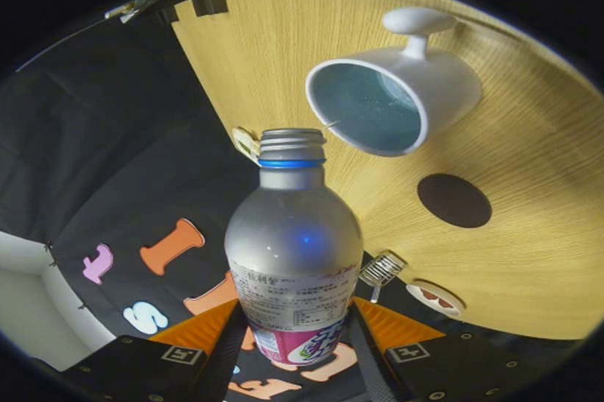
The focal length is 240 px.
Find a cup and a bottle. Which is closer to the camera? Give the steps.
Cup: at (424, 84), depth ≈ 6.3 cm
Bottle: at (293, 229), depth ≈ 9.0 cm
Compare the depths: 6.3 < 9.0
Closer to the camera: cup
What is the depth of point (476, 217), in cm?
17.3
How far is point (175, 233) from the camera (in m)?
0.727
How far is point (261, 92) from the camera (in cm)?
29.8
